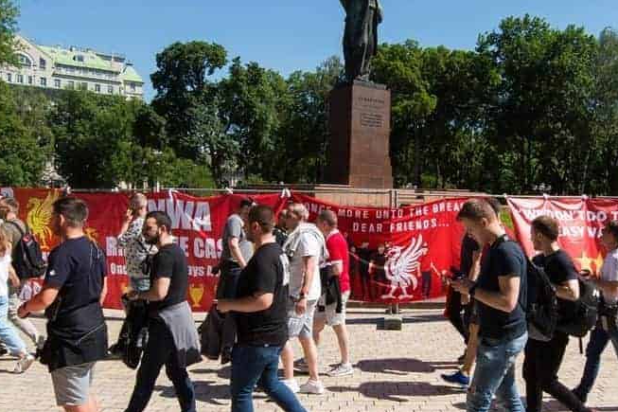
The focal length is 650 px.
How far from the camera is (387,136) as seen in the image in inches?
598

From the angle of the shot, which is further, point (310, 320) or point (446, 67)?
point (446, 67)

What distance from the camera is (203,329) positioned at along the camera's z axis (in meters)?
5.59

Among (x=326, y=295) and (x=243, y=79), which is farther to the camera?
(x=243, y=79)

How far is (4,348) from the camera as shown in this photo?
26.2ft

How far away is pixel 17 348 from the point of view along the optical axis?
23.2 ft

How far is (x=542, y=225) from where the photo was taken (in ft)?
15.2

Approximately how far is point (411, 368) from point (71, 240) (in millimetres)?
4405

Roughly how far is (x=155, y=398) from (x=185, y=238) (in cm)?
407

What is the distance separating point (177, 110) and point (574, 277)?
58.1 metres

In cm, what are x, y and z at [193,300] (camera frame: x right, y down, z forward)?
(-178, 147, 1007)

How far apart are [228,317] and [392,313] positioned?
552 cm

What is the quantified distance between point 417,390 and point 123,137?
62679mm

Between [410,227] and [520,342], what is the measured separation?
5.62 meters

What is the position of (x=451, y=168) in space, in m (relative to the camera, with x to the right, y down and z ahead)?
(12.89, -3.39, 58.00)

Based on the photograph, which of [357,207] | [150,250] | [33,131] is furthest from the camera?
[33,131]

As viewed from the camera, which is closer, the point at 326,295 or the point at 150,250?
the point at 150,250

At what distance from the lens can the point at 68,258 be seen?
405cm

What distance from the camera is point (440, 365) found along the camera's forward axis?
7430 mm

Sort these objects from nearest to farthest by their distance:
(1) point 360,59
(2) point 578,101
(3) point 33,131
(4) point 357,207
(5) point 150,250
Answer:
1. (5) point 150,250
2. (4) point 357,207
3. (1) point 360,59
4. (2) point 578,101
5. (3) point 33,131

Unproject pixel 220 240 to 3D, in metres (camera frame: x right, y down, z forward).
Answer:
(-1.31, 0.51, 9.73)

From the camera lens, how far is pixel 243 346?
4.39 meters

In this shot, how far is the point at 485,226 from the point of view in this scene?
13.4ft
